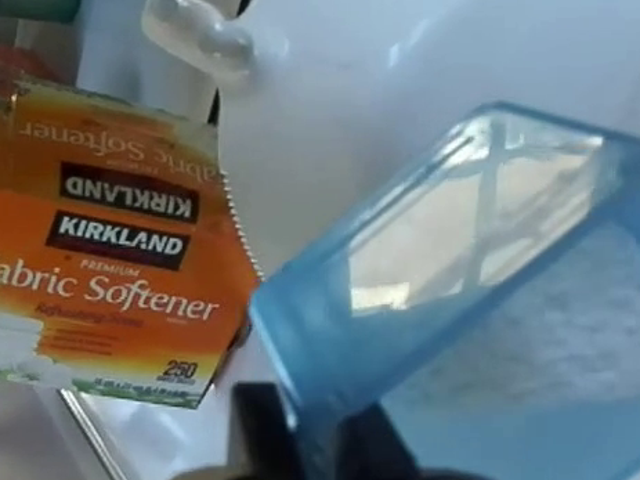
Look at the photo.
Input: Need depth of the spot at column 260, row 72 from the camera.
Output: I'd estimate 49.7 centimeters.
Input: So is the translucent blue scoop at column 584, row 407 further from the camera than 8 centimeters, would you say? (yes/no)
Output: Yes.
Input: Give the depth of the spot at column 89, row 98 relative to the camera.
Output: 57.9 centimeters, roughly.
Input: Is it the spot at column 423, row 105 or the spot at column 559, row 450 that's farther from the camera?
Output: The more distant is the spot at column 423, row 105.
